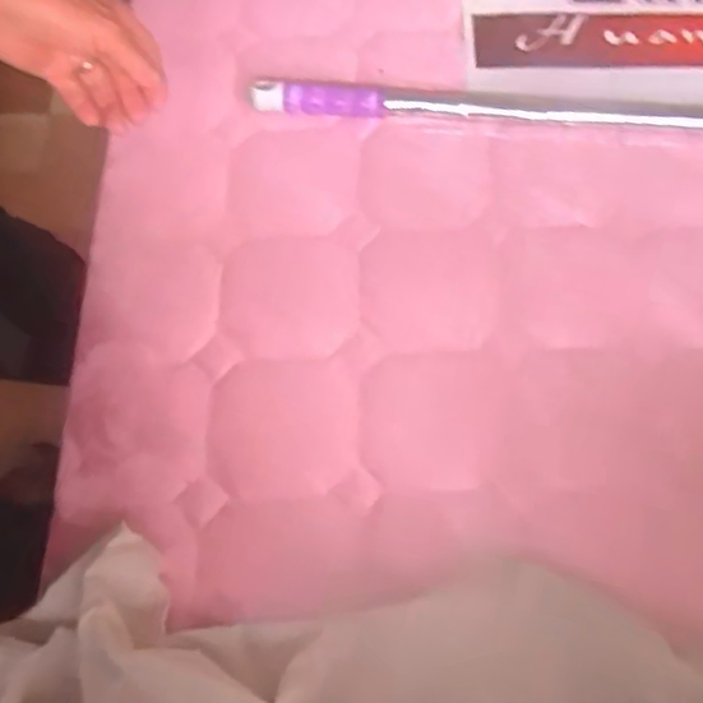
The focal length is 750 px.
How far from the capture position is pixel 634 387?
0.64 meters

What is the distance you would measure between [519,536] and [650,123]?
0.43 meters

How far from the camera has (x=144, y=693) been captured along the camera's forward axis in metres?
0.53

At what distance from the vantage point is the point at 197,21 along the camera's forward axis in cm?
80.5

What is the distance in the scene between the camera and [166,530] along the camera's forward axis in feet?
2.05

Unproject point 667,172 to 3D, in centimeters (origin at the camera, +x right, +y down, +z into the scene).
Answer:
(30.8, -17.5, 71.1)

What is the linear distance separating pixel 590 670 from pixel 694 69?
1.938 ft

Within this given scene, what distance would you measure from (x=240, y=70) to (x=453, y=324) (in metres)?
0.36

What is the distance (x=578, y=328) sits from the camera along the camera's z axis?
65.7 centimetres

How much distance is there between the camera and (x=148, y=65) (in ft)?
1.50

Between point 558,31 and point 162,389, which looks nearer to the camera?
point 162,389

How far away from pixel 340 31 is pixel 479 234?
0.950 ft

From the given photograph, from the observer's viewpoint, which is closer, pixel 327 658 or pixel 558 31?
pixel 327 658

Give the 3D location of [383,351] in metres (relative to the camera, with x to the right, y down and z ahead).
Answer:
(0.028, -0.002, 0.654)

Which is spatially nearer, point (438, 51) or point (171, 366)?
point (171, 366)

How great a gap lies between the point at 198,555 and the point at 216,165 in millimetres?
364

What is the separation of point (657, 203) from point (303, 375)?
14.70 inches

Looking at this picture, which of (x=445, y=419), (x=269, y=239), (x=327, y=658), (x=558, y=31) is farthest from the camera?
(x=558, y=31)

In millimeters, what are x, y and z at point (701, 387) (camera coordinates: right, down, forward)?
(296, 28, 633)

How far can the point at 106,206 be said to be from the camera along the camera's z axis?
72.9 centimetres

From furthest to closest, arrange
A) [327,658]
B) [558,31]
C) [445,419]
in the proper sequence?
1. [558,31]
2. [445,419]
3. [327,658]

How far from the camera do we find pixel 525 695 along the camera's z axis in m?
0.55

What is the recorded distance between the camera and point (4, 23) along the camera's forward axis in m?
0.40
